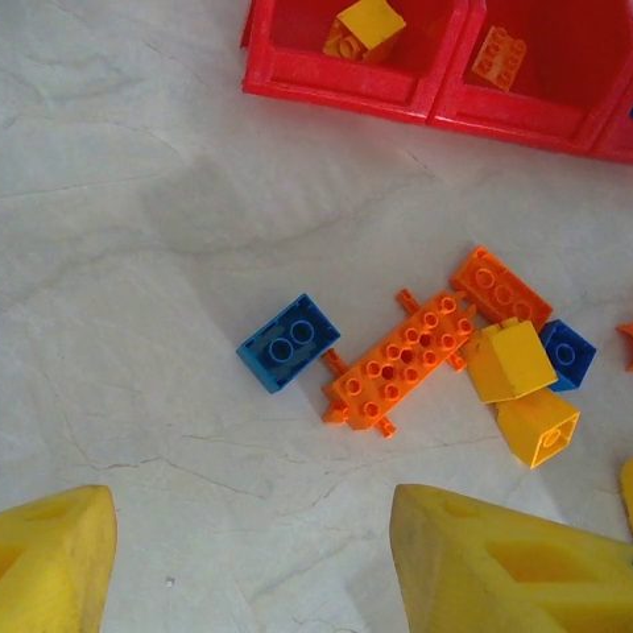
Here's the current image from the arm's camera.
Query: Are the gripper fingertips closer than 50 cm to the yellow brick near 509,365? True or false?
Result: True
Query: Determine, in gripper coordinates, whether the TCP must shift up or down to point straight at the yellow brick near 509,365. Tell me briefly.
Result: The gripper should go down.
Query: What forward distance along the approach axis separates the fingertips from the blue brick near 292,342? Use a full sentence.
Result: Along the gripper's pointing direction, the blue brick near 292,342 lies ahead of the fingertips by 18.1 cm.
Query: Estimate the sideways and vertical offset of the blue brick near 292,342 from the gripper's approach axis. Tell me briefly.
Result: Move the gripper 2.4 cm right and 6.4 cm down.
